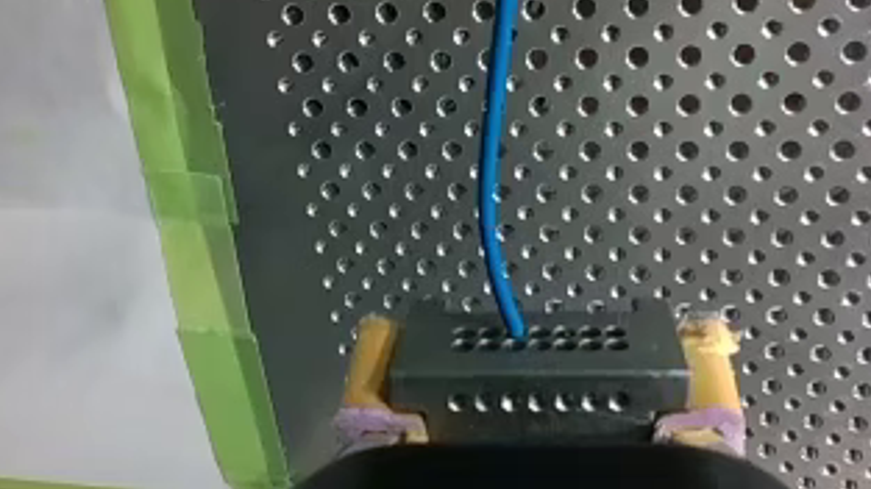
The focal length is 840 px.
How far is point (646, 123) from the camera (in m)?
0.340
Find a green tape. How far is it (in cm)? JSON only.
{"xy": [154, 43], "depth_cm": 34.7}
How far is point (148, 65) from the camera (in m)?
0.352
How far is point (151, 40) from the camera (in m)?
0.347
